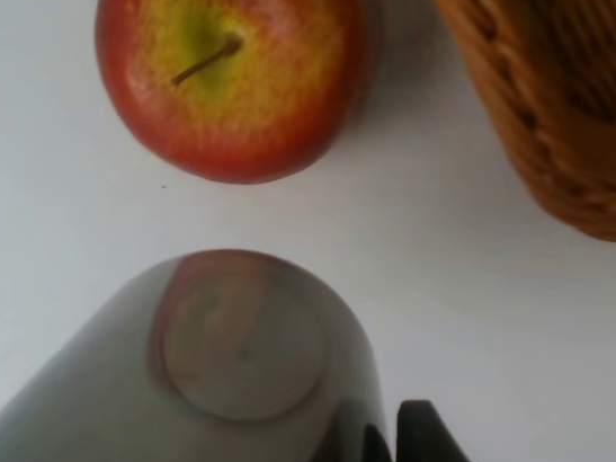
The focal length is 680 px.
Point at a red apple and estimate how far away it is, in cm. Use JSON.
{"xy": [230, 74], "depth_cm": 18.7}
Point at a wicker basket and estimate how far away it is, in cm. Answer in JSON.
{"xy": [586, 115], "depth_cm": 24.1}
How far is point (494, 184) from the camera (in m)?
0.261
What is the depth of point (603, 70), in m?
0.240
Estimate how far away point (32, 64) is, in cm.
25.9
